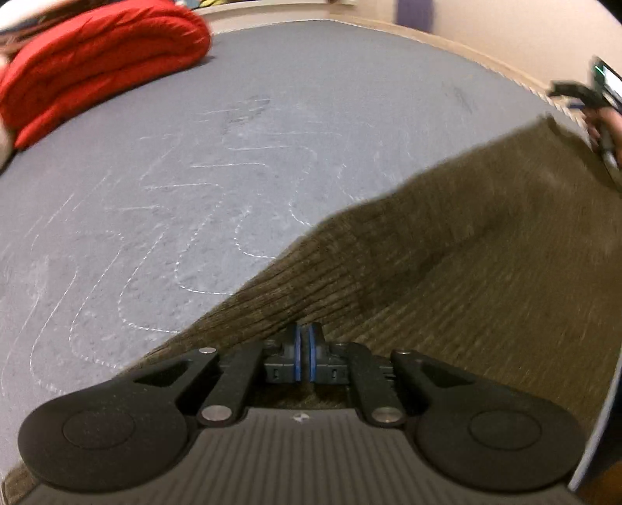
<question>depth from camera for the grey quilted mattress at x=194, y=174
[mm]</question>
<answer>About 277 millimeters.</answer>
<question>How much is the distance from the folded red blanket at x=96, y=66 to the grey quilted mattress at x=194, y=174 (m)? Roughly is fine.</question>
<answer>Roughly 0.53 meters.</answer>
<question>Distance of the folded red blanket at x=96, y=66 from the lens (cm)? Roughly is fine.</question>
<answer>43 centimeters from the camera.</answer>
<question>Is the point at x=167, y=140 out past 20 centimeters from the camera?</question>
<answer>Yep</answer>
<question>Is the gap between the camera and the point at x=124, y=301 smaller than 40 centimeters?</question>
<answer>Yep</answer>
